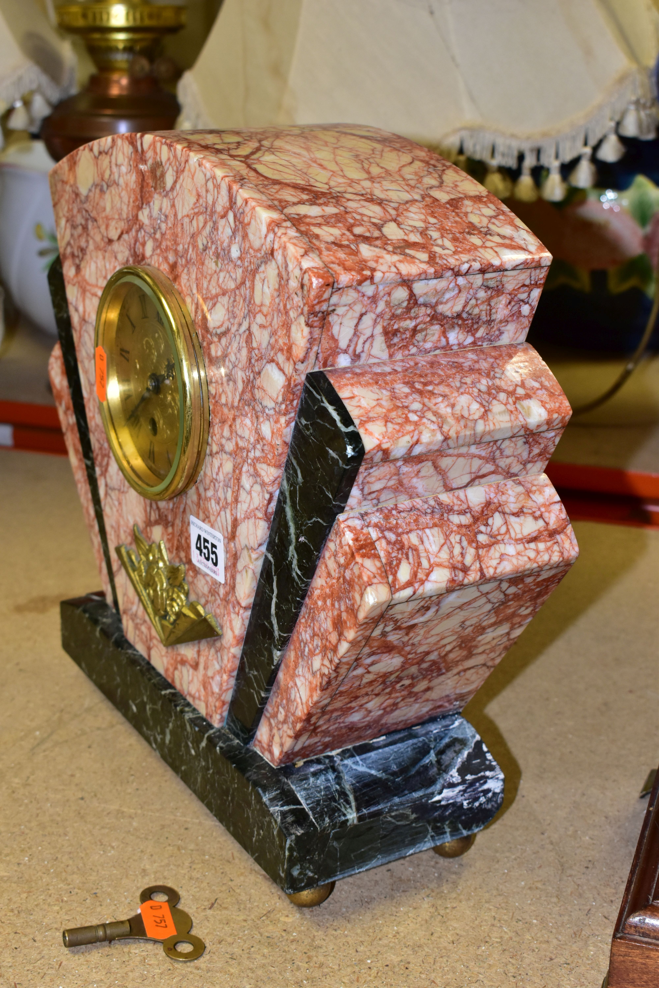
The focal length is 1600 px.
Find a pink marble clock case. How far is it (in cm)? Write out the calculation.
Position in the image: (274, 313)
Edge pixels: (125, 629), (372, 130)
Size in the image = √((372 − 125)² + (629 − 130)²) = 557 px
True size ≈ 24.7 cm
Depth = focal length × true size / size in the image = 1600 × 24.7 / 557 = 71.0 cm
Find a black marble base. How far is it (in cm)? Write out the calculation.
Position in the image: (301, 795)
Edge pixels: (64, 647), (473, 831)
Size in the image = √((473 − 64)² + (831 − 647)²) = 448 px
True size ≈ 21.5 cm
Depth = focal length × true size / size in the image = 1600 × 21.5 / 448 = 76.8 cm
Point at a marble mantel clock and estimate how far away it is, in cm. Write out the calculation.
Position in the image: (305, 474)
Edge pixels: (258, 130), (353, 871)
Size in the image = √((353 − 258)² + (871 − 130)²) = 747 px
True size ≈ 33.8 cm
Depth = focal length × true size / size in the image = 1600 × 33.8 / 747 = 72.4 cm
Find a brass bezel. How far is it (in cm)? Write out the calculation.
Position in the image: (185, 383)
Edge pixels: (143, 265), (171, 496)
Size in the image = √((171 − 143)² + (496 − 265)²) = 233 px
True size ≈ 10.8 cm
Depth = focal length × true size / size in the image = 1600 × 10.8 / 233 = 74.2 cm
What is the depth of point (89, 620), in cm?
89.1
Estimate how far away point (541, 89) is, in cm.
100.7
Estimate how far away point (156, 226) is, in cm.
74.3
